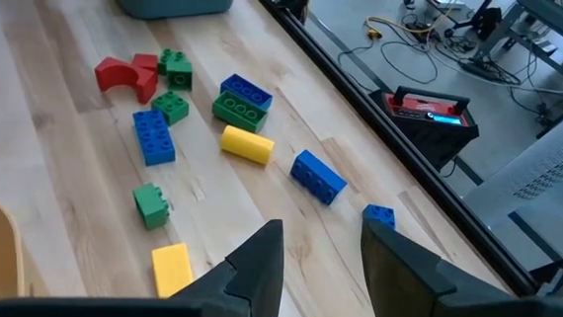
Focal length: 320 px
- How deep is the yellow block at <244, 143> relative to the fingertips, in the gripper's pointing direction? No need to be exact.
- 0.27 m.
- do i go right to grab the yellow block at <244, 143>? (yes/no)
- No.
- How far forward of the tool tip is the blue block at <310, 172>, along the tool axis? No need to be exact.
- 0.26 m.
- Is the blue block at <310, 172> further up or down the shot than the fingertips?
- Up.
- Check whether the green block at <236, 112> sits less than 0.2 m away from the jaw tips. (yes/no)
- No.
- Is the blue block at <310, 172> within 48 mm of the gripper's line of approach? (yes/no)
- No.
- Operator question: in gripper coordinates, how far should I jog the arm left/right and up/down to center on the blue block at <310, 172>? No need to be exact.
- 0.01 m right, 0.07 m down.
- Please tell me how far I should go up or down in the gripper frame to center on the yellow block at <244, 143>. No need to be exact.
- 0.04 m down.
